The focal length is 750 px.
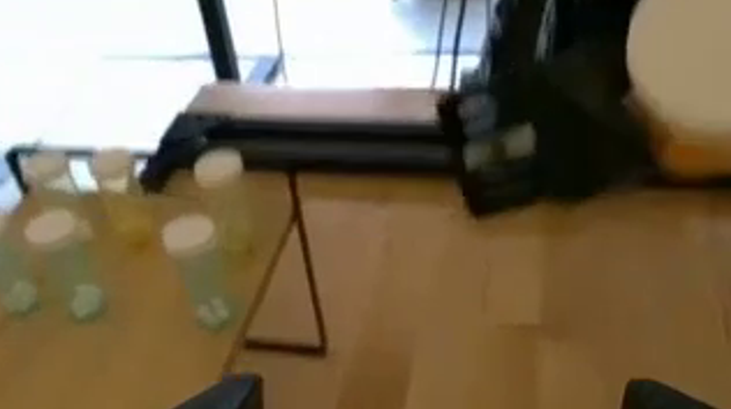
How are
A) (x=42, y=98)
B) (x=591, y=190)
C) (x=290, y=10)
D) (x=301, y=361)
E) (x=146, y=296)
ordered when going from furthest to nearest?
(x=290, y=10) > (x=42, y=98) > (x=301, y=361) > (x=146, y=296) > (x=591, y=190)

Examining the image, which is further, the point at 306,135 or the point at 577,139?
the point at 306,135

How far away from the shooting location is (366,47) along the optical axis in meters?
2.99

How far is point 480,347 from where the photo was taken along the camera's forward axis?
0.57m

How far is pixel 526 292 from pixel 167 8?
3.02 meters

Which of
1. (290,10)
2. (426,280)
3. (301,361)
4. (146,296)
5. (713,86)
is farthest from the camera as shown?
(290,10)

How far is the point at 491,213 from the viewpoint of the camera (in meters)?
0.33

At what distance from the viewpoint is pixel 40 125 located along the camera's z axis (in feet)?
8.68

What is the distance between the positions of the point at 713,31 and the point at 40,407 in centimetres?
34.7

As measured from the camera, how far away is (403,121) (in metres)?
0.82

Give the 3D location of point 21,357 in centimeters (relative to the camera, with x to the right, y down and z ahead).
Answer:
(-18.8, 8.4, 40.4)

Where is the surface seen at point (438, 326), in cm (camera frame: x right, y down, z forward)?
(5.9, 9.9, 59.7)

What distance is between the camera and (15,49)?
10.405ft

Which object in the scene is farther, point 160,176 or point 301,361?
point 160,176

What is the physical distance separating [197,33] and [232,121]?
240.5 cm

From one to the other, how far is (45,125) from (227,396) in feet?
9.15

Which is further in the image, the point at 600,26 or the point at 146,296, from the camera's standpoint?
the point at 146,296

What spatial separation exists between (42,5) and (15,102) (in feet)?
2.78

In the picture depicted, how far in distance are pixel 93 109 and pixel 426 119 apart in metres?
2.16

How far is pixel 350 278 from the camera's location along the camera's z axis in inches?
25.74

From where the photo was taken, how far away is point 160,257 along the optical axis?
0.46 meters

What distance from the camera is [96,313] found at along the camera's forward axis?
424 mm

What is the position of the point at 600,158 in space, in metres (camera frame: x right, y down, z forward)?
(0.081, -0.015, 0.259)
